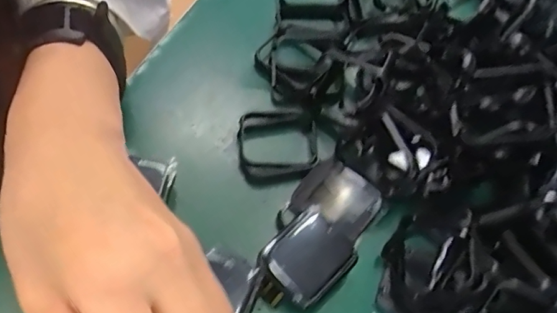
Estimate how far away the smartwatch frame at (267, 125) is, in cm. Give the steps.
Edges: (236, 144), (317, 144)
True span ≈ 4.6 cm
Span in pixels = 317 - 236 = 81 px
Focal length ≈ 480 px
Distance = focal length × true span / span in pixels = 480 × 4.6 / 81 = 27.3 cm
